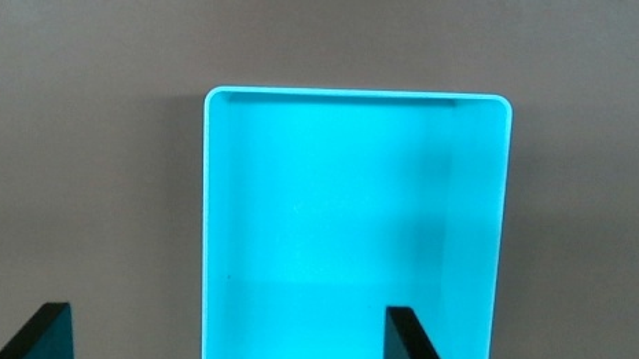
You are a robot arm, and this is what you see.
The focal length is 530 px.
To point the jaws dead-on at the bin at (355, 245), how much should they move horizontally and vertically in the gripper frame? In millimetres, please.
Move the gripper 101 millimetres right and 104 millimetres down.
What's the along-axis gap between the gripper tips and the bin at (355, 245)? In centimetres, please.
Looks like 35.6 centimetres.
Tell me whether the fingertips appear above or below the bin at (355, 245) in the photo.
In the photo, the fingertips are below the bin at (355, 245).
